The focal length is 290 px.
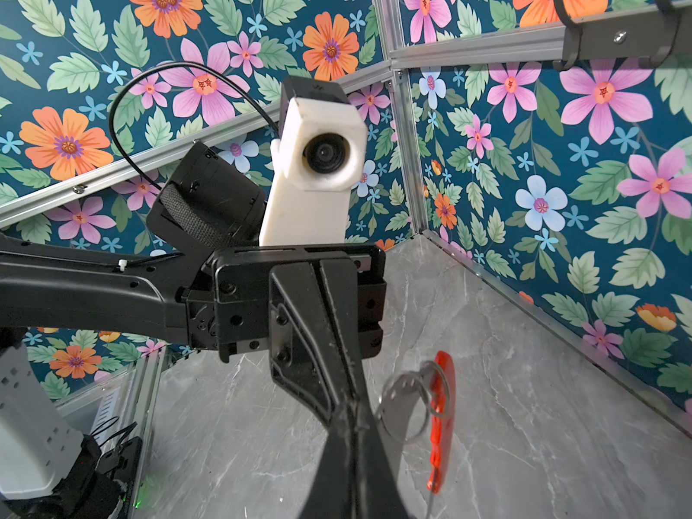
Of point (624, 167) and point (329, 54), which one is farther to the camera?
point (329, 54)

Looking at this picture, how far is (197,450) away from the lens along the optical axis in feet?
1.669

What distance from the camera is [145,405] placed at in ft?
2.005

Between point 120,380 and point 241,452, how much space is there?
1.330ft

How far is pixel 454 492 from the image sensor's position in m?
0.365

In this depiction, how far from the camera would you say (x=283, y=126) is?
13.3cm

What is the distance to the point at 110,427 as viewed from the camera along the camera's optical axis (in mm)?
591

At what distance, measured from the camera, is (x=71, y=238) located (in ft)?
1.873

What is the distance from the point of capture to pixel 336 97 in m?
0.127

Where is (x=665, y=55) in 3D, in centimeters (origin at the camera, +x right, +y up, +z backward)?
(26.0, 15.7, -22.5)

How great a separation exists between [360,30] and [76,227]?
2.182ft

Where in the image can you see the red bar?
[443,423]

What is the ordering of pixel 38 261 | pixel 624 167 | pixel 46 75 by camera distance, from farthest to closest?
pixel 46 75, pixel 624 167, pixel 38 261

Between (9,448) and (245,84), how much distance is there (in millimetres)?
583

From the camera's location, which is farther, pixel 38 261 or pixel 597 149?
pixel 597 149

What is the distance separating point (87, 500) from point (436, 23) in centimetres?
86.7

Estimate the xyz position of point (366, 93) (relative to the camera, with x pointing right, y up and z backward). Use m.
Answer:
(0.047, 0.349, -0.642)

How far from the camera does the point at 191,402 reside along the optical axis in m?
0.589
